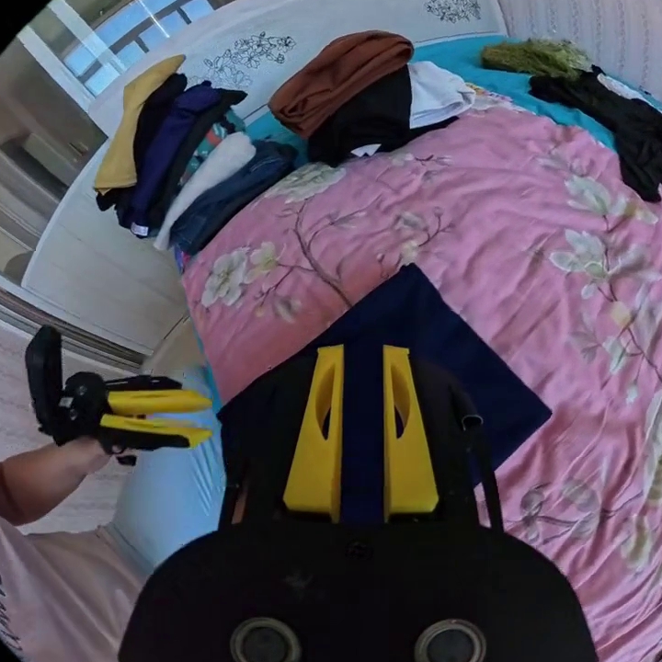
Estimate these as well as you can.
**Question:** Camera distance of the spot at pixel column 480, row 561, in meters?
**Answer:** Roughly 0.034 meters from the viewpoint.

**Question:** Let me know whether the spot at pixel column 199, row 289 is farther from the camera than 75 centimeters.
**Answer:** No

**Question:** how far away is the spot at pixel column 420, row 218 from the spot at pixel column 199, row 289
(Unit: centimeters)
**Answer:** Estimated: 36.3 centimeters.

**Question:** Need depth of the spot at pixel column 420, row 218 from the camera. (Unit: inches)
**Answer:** Around 11.1 inches.

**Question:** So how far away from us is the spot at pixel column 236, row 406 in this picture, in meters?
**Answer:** Maybe 0.285 meters.

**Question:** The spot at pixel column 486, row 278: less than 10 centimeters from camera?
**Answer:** No

